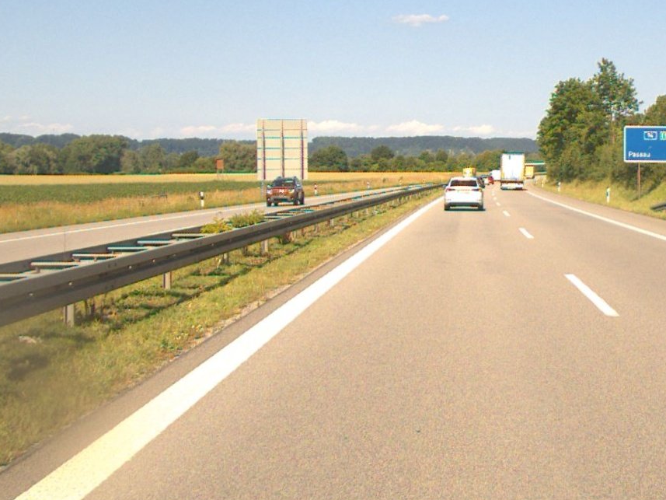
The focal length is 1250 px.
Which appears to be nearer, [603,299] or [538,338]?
[538,338]

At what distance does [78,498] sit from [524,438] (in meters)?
2.60

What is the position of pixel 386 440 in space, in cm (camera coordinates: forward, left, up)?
(735, -31, -105)

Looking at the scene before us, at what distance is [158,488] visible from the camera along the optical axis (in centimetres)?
635

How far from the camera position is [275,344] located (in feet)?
37.6

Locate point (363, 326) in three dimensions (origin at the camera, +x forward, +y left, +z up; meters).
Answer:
(12.71, -0.31, -0.74)

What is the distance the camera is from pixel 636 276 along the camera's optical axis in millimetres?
18832

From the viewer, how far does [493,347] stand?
11216 mm

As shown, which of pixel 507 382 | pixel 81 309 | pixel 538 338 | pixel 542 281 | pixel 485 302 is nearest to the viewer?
pixel 507 382

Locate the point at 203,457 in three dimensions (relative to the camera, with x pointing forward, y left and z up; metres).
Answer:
(6.93, 0.68, -1.05)

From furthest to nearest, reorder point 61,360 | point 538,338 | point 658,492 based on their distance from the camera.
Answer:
point 538,338
point 61,360
point 658,492

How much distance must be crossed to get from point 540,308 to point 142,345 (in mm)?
4979

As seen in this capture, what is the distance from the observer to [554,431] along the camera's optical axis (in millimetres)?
7512

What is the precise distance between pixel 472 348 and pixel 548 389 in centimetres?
223

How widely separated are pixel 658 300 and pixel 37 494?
10541 mm

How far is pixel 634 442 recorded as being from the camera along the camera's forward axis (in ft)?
23.5

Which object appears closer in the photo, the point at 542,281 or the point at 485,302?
the point at 485,302

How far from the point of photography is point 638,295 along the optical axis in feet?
52.1

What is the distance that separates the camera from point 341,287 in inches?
677

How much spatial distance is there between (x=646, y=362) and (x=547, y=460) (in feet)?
12.2

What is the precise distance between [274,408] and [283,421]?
0.42 m

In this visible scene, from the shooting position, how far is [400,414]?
811 centimetres

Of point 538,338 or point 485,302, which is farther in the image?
point 485,302
